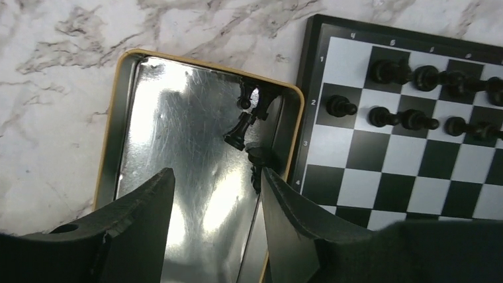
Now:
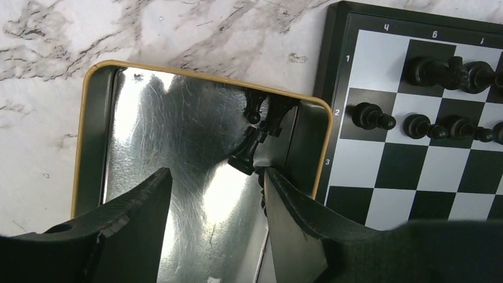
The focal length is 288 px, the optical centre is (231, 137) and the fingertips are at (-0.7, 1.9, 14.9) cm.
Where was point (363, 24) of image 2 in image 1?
[334, 33]
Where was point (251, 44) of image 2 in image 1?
[245, 46]
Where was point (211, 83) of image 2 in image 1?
[212, 74]
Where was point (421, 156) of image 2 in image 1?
[385, 143]
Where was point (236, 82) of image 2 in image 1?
[232, 70]
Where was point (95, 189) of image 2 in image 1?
[116, 156]
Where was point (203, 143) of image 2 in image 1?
[204, 124]
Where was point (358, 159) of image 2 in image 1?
[331, 142]
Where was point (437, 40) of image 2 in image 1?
[395, 47]
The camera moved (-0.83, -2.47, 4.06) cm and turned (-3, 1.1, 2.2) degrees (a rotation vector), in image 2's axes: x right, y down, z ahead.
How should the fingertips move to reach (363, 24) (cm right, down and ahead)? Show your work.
Same point in image 1: (334, 33)
Lens distortion: small
Corrected for the turn = (334, 33) rotated by (3, -1.1, -2.2) degrees = (325, 13)
Parallax in x = 325 − 363 = -38 px
Pixels from centre = 325 − 231 = 94 px
Depth = (focal length × move right − pixels from centre × move ahead) ÷ parallax = (288 × (-0.83) − 94 × 4.06) ÷ (-38) = (-239.04 − 381.64) ÷ (-38) = -620.68 ÷ (-38) = 16.3 cm
Right of the camera ≈ 7.6 cm
Down from the camera ≈ -6.5 cm
Offset = (right, down, depth) − fingertips = (7.6, -6.5, 16.3) − (-0.7, 1.9, 14.9) = (8.3, -8.4, 1.4) cm
Would closing now pinch that exact spot? no
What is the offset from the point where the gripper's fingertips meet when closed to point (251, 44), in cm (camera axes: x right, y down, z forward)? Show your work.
Same point in image 1: (245, 46)
Lens distortion: small
Corrected for the turn = (245, 46) rotated by (3, -1.1, -2.2) degrees = (236, 29)
Parallax in x = 236 − 251 = -15 px
Pixels from centre = 236 − 231 = 5 px
Depth = (focal length × move right − pixels from centre × move ahead) ÷ parallax = (288 × (-0.83) − 5 × 4.06) ÷ (-15) = (-239.04 − 20.3) ÷ (-15) = -259.34 ÷ (-15) = 17.3 cm
Right of the camera = (x − centre x) × depth ÷ focal length = (251 − 231) × 17.3 ÷ 288 = 1.2 cm
Down from the camera = (y − centre y) × depth ÷ focal length = (44 − 137) × 17.3 ÷ 288 = -5.6 cm
Offset = (right, down, depth) − fingertips = (1.2, -5.6, 17.3) − (-0.7, 1.9, 14.9) = (1.9, -7.5, 2.4) cm
Would closing now pinch that exact spot? no
